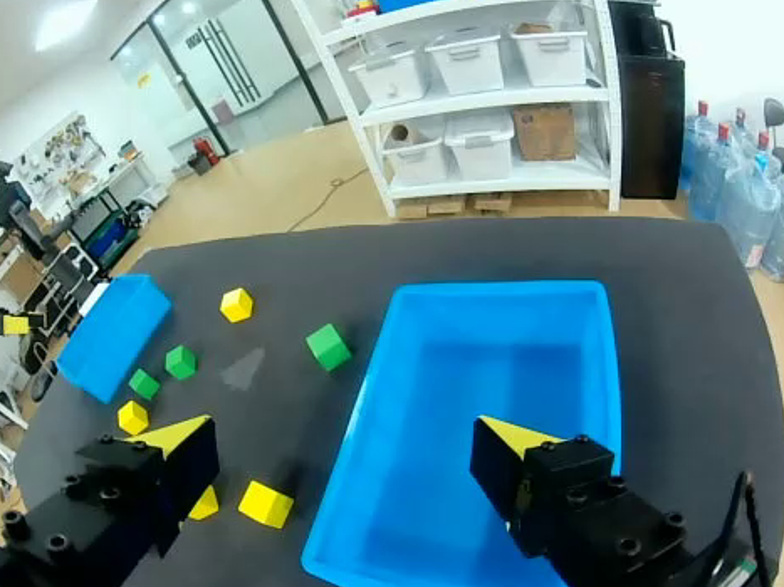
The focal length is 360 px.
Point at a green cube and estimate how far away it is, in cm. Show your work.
Position in the image: (324, 342)
Opposite edges: (317, 331), (339, 364)
Apparent span = √((339 - 317)² + (364 - 331)²) = 40 px
Physical span ≈ 4.0 cm
Distance from the camera = focal length × physical span / apparent span = 360 × 4.0 / 40 = 36.0 cm
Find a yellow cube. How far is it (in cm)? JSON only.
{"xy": [262, 503], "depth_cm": 24.7}
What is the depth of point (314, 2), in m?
1.307
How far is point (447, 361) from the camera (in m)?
0.304
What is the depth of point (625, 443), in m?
0.195
